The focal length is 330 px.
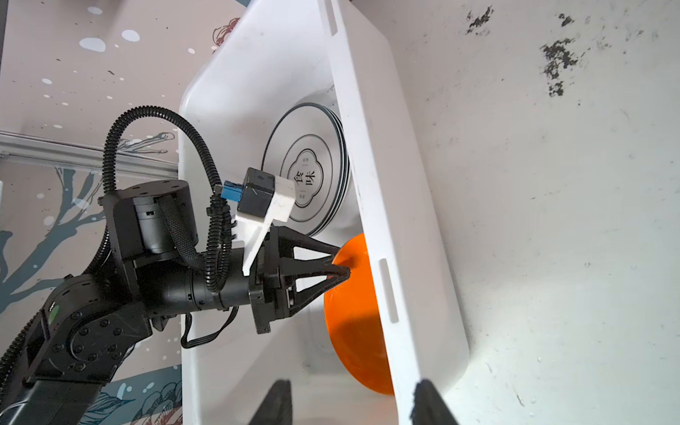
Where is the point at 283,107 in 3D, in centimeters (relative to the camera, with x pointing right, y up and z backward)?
(-8.5, 15.2, -51.9)

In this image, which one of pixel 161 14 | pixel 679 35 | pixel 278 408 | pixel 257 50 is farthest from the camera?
pixel 161 14

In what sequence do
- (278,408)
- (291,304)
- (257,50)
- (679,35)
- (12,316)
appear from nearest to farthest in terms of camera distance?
(278,408), (679,35), (291,304), (257,50), (12,316)

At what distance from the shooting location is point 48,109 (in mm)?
644

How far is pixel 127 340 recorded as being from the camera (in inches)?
11.83

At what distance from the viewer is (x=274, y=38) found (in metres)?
0.400

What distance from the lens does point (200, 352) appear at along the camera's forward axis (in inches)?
16.01

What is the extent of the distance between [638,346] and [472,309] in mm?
121

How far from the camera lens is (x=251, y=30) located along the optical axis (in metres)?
0.385

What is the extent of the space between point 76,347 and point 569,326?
394 millimetres

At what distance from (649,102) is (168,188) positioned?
0.401m

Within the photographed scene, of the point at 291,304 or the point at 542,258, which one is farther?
the point at 291,304

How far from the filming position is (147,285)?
32.6 cm

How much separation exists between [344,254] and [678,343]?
282 millimetres

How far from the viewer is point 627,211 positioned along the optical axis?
0.791 feet

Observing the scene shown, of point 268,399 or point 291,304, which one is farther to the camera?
point 291,304

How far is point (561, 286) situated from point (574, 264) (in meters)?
0.020

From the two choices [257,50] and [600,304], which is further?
[257,50]

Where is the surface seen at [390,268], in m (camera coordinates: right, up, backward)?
(0.033, -0.033, -0.213)

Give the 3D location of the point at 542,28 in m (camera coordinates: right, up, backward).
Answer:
(0.182, 0.155, -0.290)

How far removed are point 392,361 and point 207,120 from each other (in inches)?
16.82

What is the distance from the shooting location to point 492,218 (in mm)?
310

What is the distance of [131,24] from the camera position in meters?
0.488
